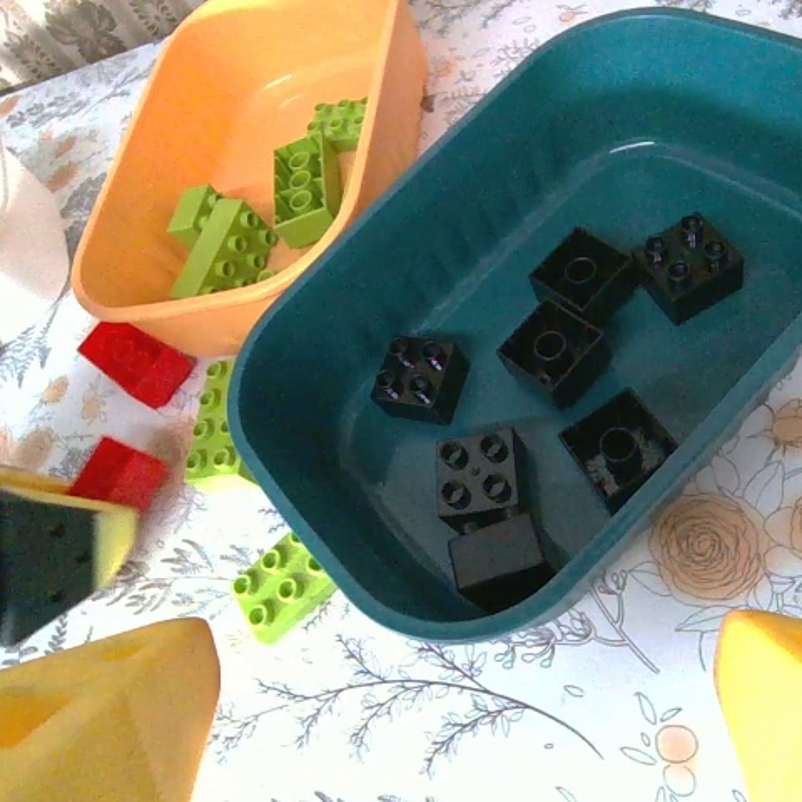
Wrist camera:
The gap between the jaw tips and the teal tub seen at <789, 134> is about 249 mm.
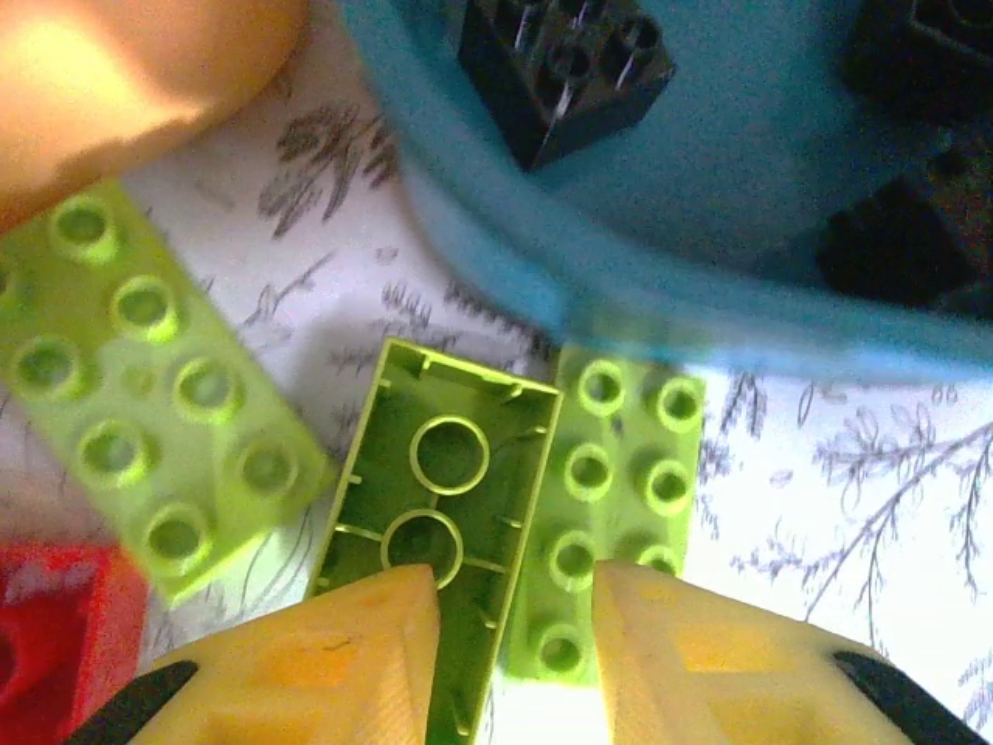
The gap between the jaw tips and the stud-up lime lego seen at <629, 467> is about 35 mm.
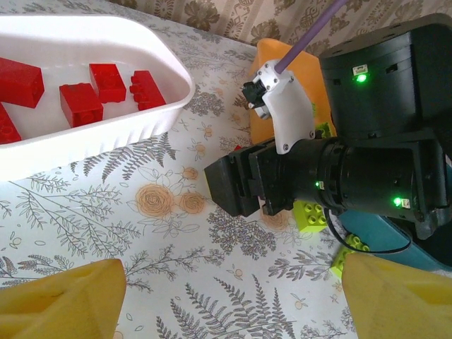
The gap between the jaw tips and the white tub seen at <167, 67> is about 321 mm.
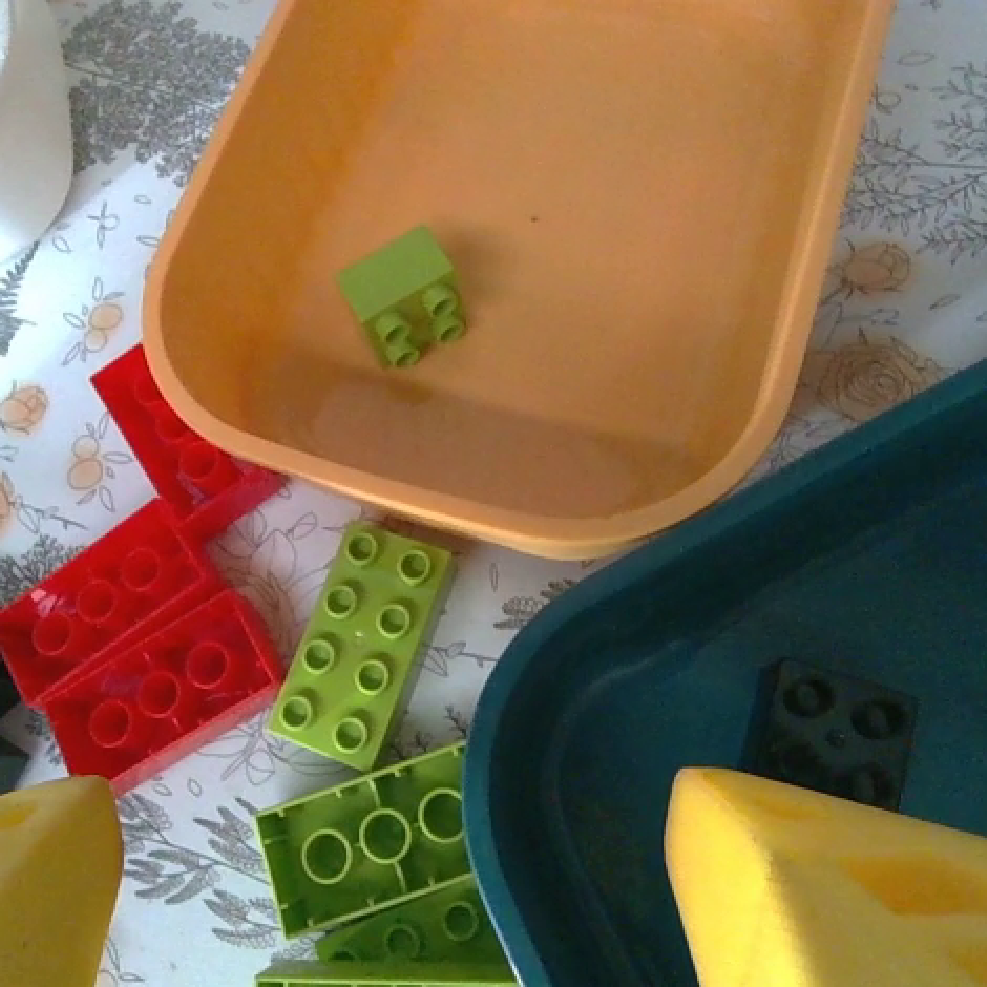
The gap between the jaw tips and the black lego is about 147 mm.
